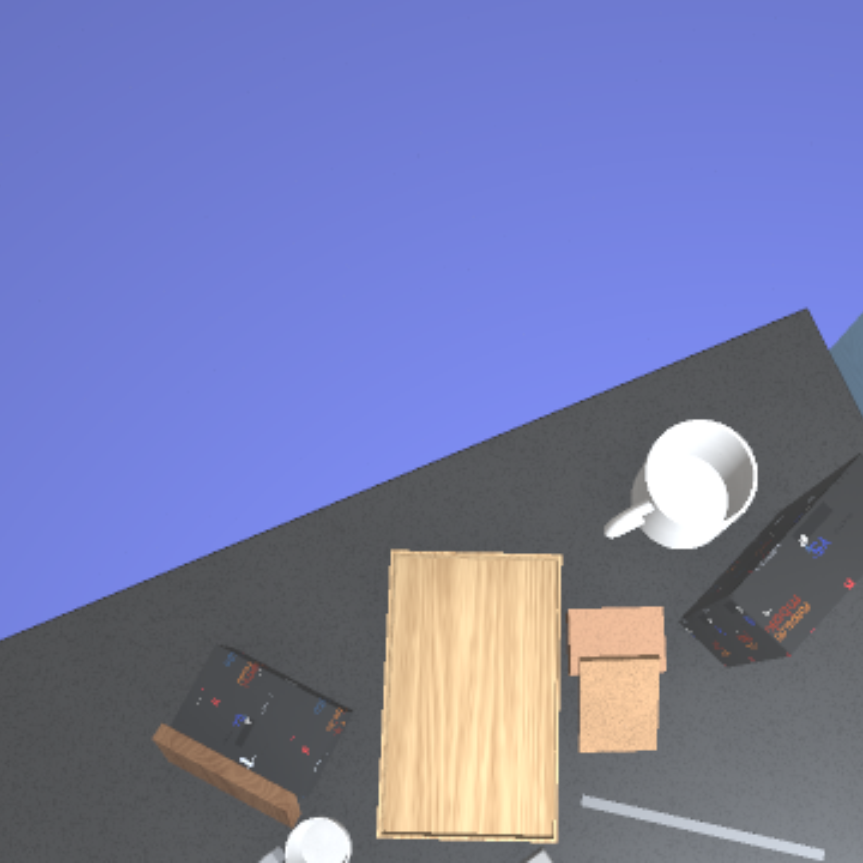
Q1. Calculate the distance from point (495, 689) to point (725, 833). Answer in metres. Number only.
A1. 0.21

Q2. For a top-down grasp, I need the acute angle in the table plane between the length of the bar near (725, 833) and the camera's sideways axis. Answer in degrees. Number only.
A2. 13

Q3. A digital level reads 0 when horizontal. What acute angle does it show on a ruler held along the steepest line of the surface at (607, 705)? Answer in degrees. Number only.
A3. 40

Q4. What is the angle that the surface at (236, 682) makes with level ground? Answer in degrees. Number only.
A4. 0

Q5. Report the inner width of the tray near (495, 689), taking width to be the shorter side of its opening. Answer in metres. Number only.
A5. 0.13

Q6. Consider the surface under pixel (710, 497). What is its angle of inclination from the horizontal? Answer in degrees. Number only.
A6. 0

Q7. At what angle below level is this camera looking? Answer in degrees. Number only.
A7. 76

